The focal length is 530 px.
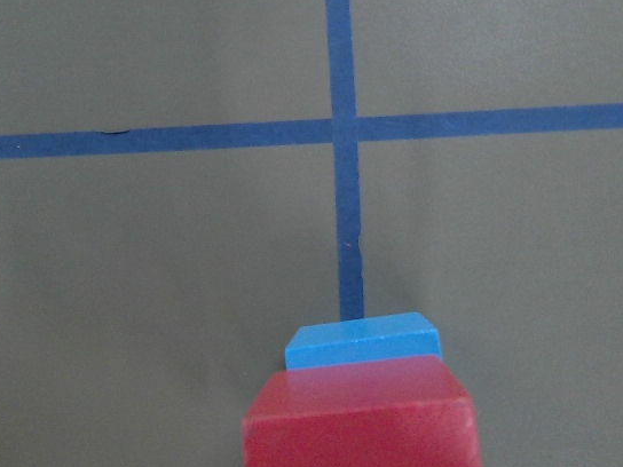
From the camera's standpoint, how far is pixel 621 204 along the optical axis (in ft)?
0.672

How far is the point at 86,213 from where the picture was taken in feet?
0.730

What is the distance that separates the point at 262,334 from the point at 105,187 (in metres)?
0.089

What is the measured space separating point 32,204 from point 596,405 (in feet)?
0.791

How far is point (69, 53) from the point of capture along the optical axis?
224 mm

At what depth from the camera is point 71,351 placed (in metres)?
0.222

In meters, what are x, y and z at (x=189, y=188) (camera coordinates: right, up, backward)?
(-0.050, 0.019, -0.219)

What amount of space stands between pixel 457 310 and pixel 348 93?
98 mm

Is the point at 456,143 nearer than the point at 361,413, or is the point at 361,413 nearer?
the point at 361,413

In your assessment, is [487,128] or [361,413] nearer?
[361,413]

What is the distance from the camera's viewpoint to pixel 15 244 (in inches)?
8.84

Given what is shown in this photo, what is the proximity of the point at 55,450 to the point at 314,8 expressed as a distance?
20.9 centimetres

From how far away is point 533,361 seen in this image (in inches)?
8.13

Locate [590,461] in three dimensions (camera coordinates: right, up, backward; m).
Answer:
(0.109, -0.089, -0.204)

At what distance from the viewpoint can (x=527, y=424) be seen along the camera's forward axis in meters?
0.206

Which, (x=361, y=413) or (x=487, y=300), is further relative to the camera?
(x=487, y=300)

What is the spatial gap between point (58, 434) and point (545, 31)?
0.256 m

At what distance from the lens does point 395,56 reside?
0.213 m

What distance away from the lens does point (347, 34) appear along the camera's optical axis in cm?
21.5

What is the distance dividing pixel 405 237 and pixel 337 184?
1.37 inches

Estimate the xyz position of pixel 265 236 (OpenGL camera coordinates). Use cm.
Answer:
(-1.9, -0.1, -21.6)
